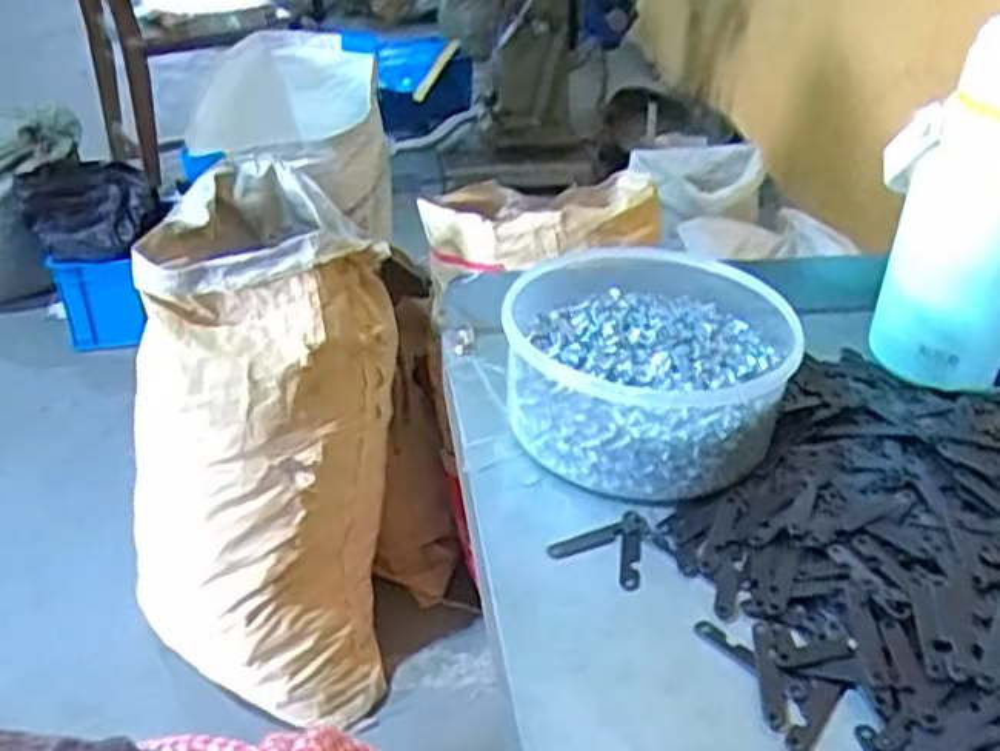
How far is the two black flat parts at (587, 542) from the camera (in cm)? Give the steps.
Edges: (548, 546), (639, 585)
True size ≈ 4.6 cm
Size in the image = √((639 − 548)² + (585 − 546)²) = 99 px
Focal length ≈ 990 px
Distance = focal length × true size ÷ size in the image = 990 × 4.6 ÷ 99 = 46.0 cm
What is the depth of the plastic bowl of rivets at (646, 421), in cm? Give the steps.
Edges: (506, 364), (800, 364)
True size ≈ 16.0 cm
Size in the image = 800 − 506 = 294 px
Distance = focal length × true size ÷ size in the image = 990 × 16.0 ÷ 294 = 53.9 cm
